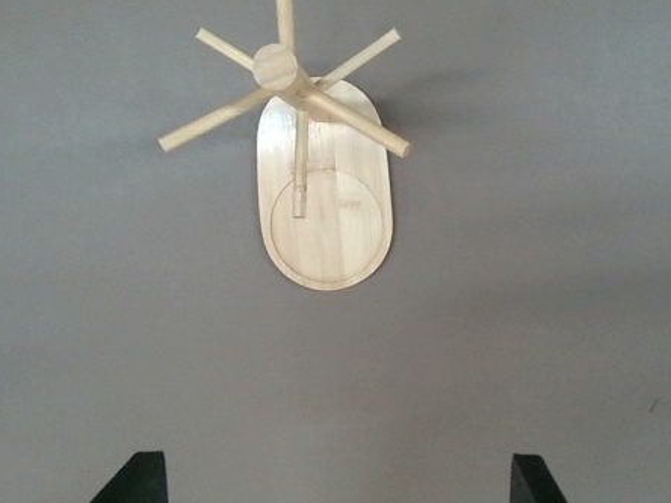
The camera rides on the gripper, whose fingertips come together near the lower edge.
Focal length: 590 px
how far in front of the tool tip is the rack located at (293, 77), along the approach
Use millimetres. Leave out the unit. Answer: 166
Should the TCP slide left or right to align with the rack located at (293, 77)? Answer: left
